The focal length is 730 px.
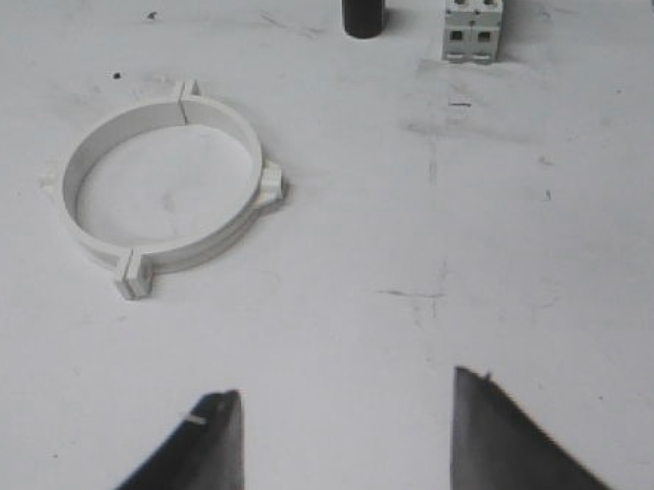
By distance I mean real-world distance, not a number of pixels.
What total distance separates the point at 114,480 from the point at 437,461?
0.151 metres

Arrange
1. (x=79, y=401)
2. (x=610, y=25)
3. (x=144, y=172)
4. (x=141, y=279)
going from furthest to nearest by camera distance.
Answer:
(x=610, y=25) > (x=144, y=172) > (x=141, y=279) > (x=79, y=401)

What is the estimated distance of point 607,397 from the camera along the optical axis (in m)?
0.350

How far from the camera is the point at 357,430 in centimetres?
35.0

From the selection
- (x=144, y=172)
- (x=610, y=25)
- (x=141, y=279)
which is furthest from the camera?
(x=610, y=25)

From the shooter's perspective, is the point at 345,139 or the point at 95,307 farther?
the point at 345,139

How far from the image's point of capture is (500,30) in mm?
503

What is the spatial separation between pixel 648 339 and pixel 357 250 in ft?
0.515

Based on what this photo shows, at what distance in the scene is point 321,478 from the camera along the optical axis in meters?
0.339

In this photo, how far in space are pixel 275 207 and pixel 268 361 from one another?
0.100 m

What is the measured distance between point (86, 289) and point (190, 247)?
6.3 centimetres

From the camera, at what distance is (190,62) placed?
50.8cm

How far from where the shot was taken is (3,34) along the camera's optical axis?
538 mm

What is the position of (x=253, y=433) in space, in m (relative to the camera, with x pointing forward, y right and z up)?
(0.354, -0.035, -0.091)

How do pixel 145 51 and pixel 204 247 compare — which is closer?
pixel 204 247

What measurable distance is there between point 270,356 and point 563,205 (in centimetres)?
18.7

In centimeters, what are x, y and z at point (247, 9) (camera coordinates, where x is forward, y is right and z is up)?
(53.5, -5.8, 17.2)

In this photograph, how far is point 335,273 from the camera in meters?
0.402

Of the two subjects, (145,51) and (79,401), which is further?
(145,51)

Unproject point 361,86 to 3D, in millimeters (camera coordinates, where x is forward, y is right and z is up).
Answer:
(483, 23, 105)

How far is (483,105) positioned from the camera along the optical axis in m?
0.465

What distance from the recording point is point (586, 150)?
1.437 ft

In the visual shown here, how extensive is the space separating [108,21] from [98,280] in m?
0.226
